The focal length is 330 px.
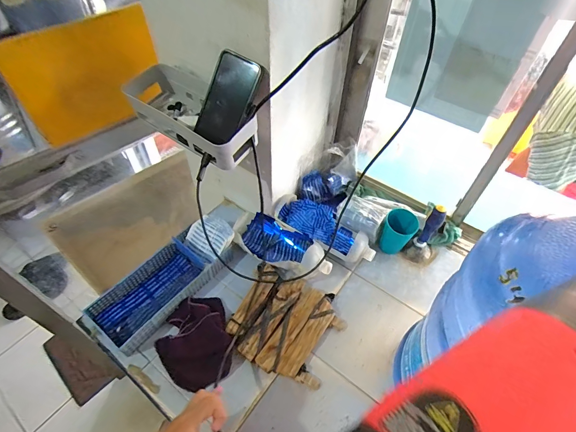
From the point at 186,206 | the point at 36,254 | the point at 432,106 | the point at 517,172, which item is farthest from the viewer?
the point at 36,254

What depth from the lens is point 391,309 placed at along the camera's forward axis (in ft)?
2.281

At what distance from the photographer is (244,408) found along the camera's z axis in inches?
22.50

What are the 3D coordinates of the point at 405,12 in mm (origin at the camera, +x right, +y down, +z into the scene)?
(220, -378, 608)

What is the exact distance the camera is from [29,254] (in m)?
1.973

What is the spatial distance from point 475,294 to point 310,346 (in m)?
0.370

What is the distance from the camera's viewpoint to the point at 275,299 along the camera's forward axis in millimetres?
677

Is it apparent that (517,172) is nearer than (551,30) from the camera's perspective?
No

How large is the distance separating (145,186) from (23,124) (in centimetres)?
105.9

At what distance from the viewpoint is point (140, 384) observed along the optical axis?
0.596m

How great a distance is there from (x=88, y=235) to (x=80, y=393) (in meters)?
0.947

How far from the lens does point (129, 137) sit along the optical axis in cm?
82.1

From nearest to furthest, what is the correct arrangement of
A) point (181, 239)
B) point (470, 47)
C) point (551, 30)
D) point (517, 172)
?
point (551, 30), point (470, 47), point (181, 239), point (517, 172)

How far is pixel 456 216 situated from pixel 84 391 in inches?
66.47

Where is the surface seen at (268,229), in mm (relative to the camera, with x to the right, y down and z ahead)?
(-46, 34, 788)

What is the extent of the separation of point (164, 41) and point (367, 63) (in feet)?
1.419

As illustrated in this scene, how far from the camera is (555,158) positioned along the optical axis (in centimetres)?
118.5

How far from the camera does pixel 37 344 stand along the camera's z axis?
178.2cm

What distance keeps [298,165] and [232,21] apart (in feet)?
1.161

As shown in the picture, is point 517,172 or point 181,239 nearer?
point 181,239

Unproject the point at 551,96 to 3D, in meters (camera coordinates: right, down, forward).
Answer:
(0.977, -0.441, 1.212)

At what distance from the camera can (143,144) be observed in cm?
187.1

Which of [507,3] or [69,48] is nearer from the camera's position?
[507,3]
